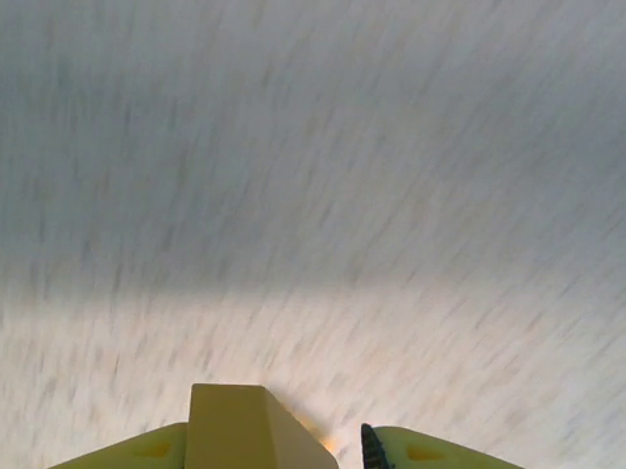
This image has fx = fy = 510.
Operator: Depth estimate for the surface at column 572, row 358, please. Answer in inches. Reply in plain English.
Robot: I'd say 9.1 inches.
Operator: Depth estimate for the surface at column 128, row 295, please. Answer in inches. Reply in plain English.
Robot: I'd say 7.5 inches.
Operator: Depth estimate for the surface at column 485, row 340, please. Answer in inches. Reply in plain English.
Robot: I'd say 8.8 inches.
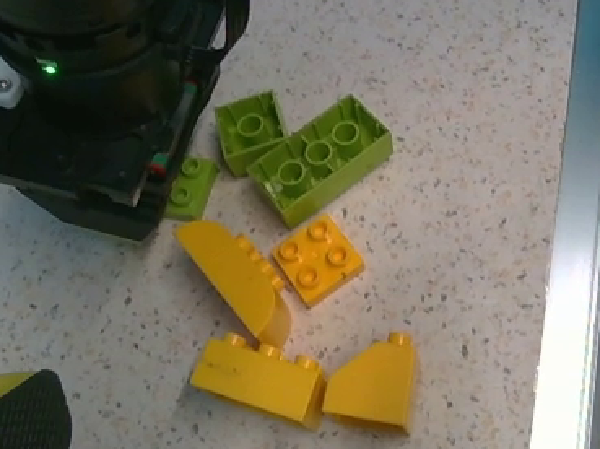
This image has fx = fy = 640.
Operator: Depth estimate for the surface at column 501, row 38, please. Answer in inches. Reply in plain English.
Robot: I'd say 12.9 inches.
Operator: Depth estimate for the surface at column 335, row 249, please. Answer in inches. Reply in plain English.
Robot: I'd say 11.2 inches.
Operator: Depth estimate for the surface at column 95, row 143, please. Answer in inches. Reply in plain English.
Robot: I'd say 9.1 inches.
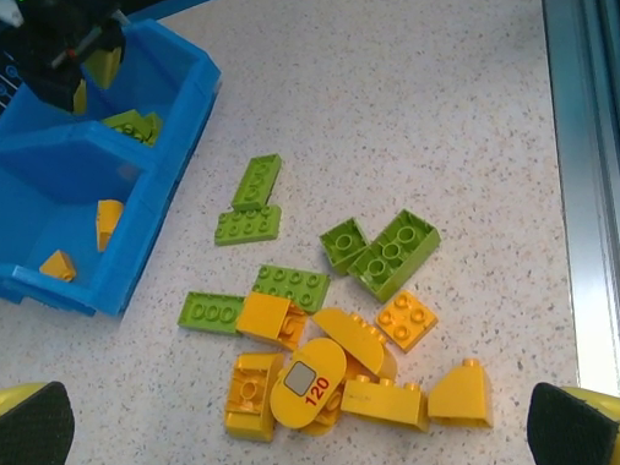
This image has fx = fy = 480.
Operator: Depth estimate for the surface at column 306, row 331, please. Answer in inches. Reply in plain English.
Robot: I'd say 14.4 inches.
Operator: Depth estimate for the surface at column 466, row 315, please. Answer in inches. Reply in plain English.
Robot: I'd say 12.7 inches.
Operator: Depth estimate for the surface at column 6, row 271, please. Answer in inches. Reply in plain English.
Robot: I'd say 15.2 inches.
